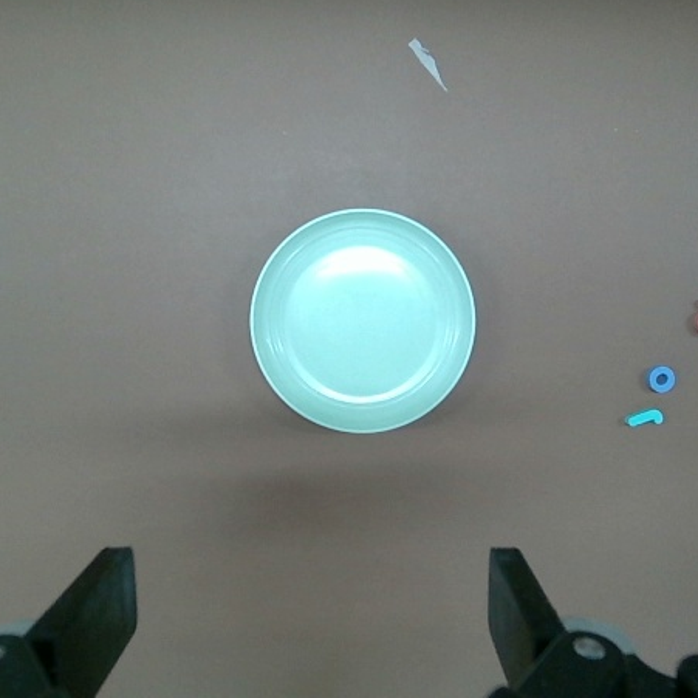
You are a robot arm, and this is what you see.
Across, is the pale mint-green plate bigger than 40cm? no
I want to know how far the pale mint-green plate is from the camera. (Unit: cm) about 54.6cm
